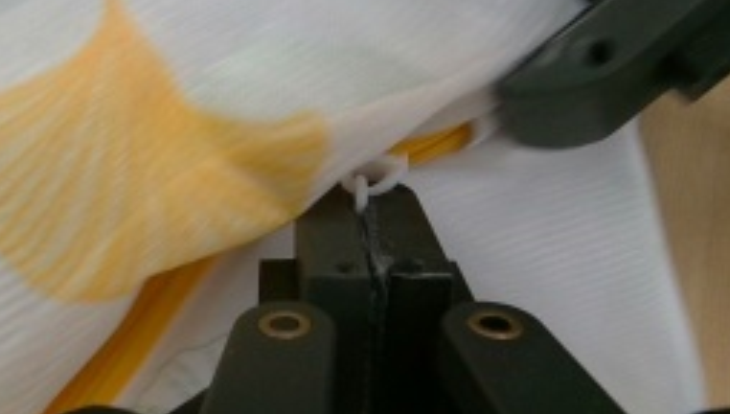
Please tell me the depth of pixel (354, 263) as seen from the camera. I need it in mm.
86 mm.

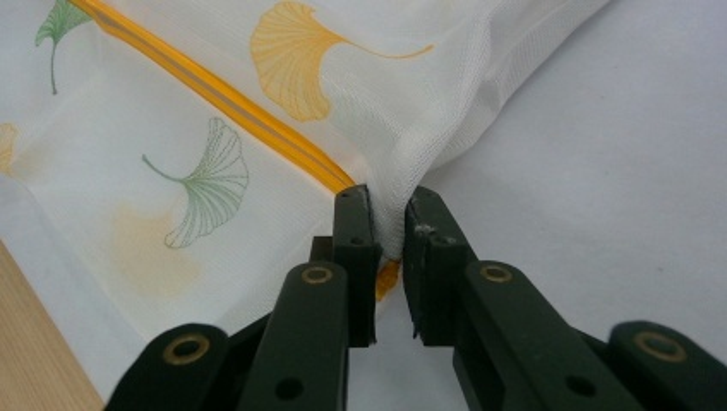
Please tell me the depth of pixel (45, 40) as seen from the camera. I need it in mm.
228 mm.

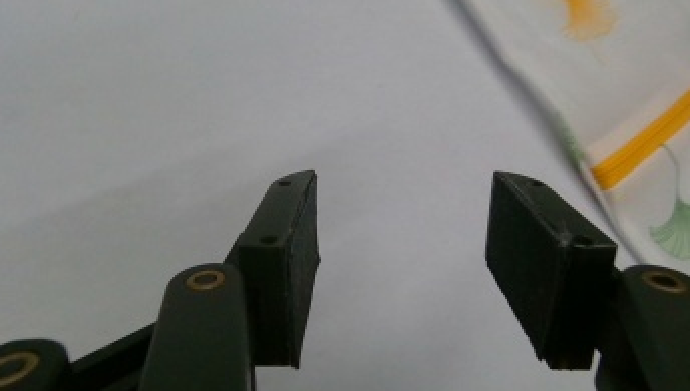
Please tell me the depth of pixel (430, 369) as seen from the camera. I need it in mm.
154 mm.

